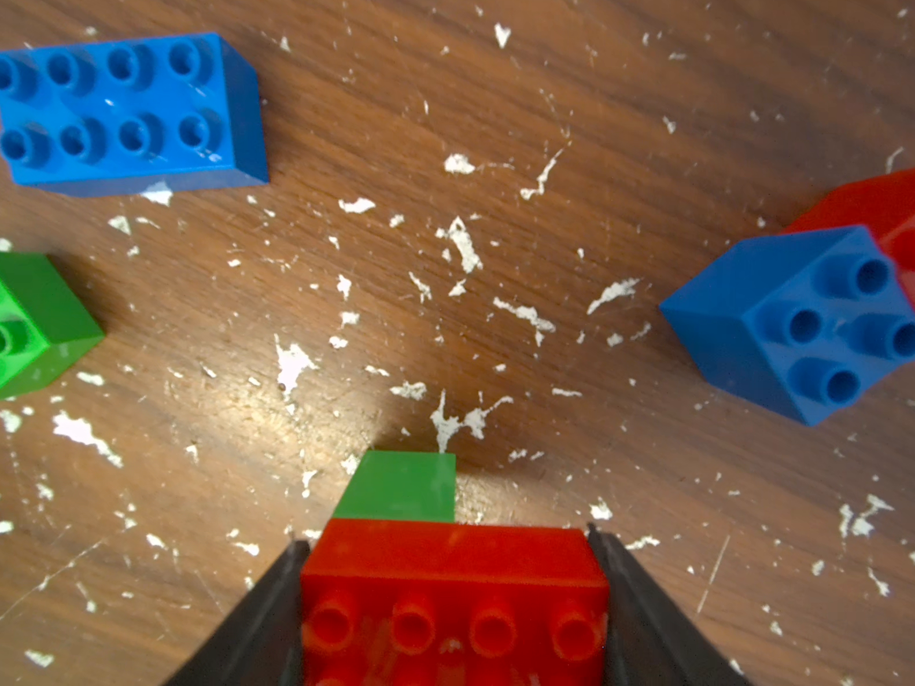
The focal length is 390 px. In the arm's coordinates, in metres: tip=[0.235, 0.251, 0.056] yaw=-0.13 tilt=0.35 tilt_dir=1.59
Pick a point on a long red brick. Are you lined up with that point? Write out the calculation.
Long red brick: at (452, 598)
Where the gripper would land: (441, 564)
Offset right in the image ≈ 0.003 m
Offset up in the image ≈ 0.006 m (measured parallel to the ground, though from here the point appears below the landing spot)
Image right, in the arm's axes = (cos(yaw), sin(yaw)) = (cos(-0.13), sin(-0.13)) = (0.992, -0.130)
Image up, in the arm's axes = (-sin(yaw), cos(yaw)) = (0.130, 0.992)
Move = offset right × image right + offset up × image up = 0.003 × (0.992, -0.130) + 0.006 × (0.130, 0.992) = (0.004, 0.006) m
Goal = tip + move = (0.235, 0.251) + (0.004, 0.006) = (0.239, 0.257) m
Distance to move = √(0.004² + 0.006²) = 0.007 m
Lined up (within 0.02 m)? 0.007 < 0.02, so yes
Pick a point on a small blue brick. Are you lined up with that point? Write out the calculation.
Small blue brick: at (810, 323)
Where the gripper would land: (441, 564)
Offset right in the image ≈ 0.080 m
Offset up in the image ≈ 0.056 m
Image right, in the arm's axes = (cos(yaw), sin(yaw)) = (cos(-0.13), sin(-0.13)) = (0.992, -0.130)
Image up, in the arm's axes = (-sin(yaw), cos(yaw)) = (0.130, 0.992)
Move = offset right × image right + offset up × image up = 0.080 × (0.992, -0.130) + 0.056 × (0.130, 0.992) = (0.087, 0.045) m
Goal = tip + move = (0.235, 0.251) + (0.087, 0.045) = (0.322, 0.296) m
Distance to move = √(0.087² + 0.045²) = 0.098 m
Lined up (within 0.02 m)? 0.098 ≥ 0.02, so no
